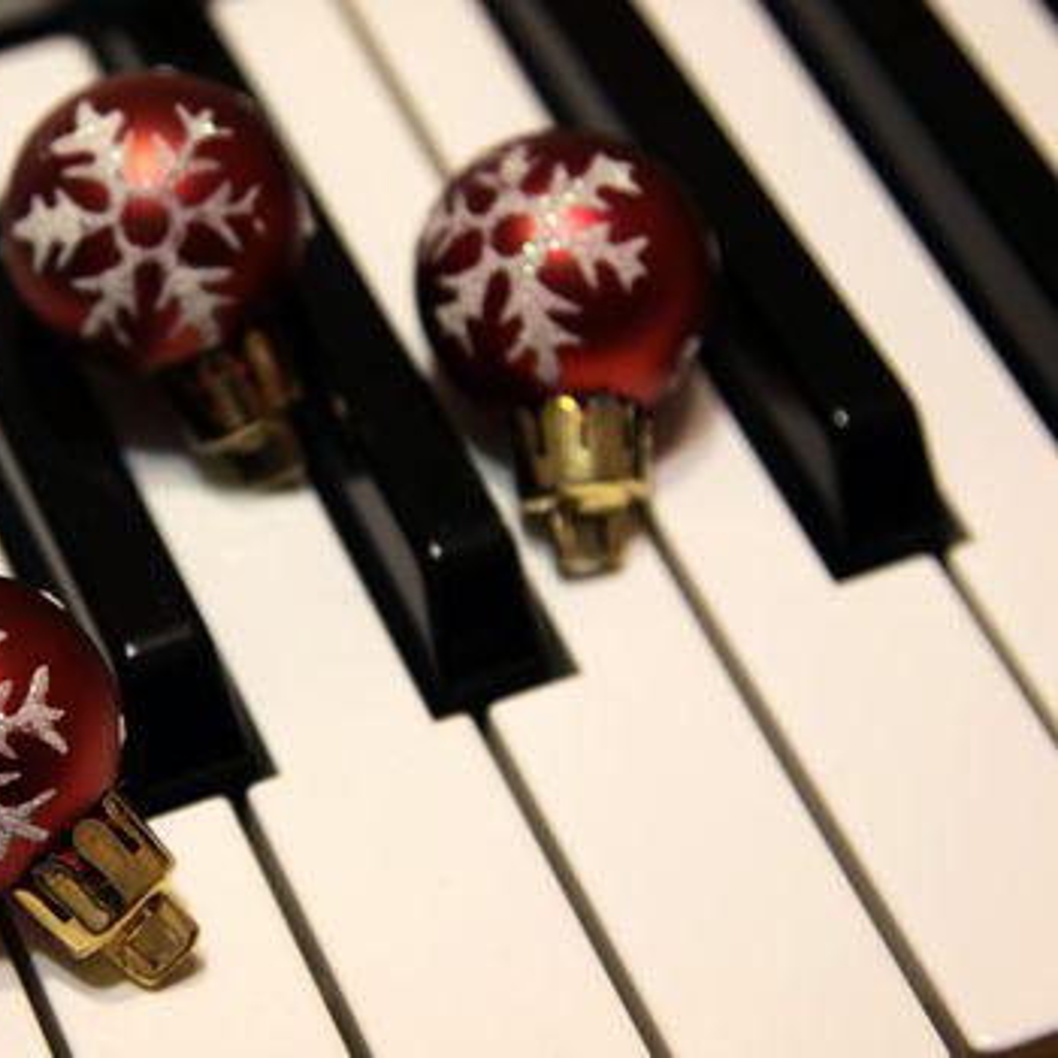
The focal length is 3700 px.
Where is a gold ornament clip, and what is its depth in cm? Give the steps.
Pixel: (113, 896)
Edge pixels: (71, 838), (173, 971)
Apparent size = sqrt((173 - 71)^2 + (971 - 838)^2) = 168 px
Actual size: about 1.5 cm
Distance from the camera = focal length * actual size / apparent size = 3700 * 1.5 / 168 = 33.0 cm
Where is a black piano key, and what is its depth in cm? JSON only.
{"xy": [40, 442], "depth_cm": 35.6}
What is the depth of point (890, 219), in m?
0.38
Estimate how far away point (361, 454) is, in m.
0.35
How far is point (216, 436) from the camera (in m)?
0.36
